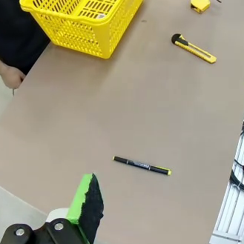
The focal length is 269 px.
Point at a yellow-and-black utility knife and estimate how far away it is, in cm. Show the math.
Location: (193, 48)
Edges: (172, 37), (216, 60)
Size in the image = sqrt((216 - 172)^2 + (60 - 37)^2) = 50 px
Actual size ≈ 14.3 cm
Distance from the camera = focal length * actual size / size in the image = 269 * 14.3 / 50 = 76.9 cm
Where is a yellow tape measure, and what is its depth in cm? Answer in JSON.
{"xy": [200, 4], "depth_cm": 82.5}
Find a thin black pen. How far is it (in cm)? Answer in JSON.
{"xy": [142, 166], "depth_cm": 58.5}
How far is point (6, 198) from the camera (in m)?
1.34
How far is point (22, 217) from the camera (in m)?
1.29
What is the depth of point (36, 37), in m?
0.86
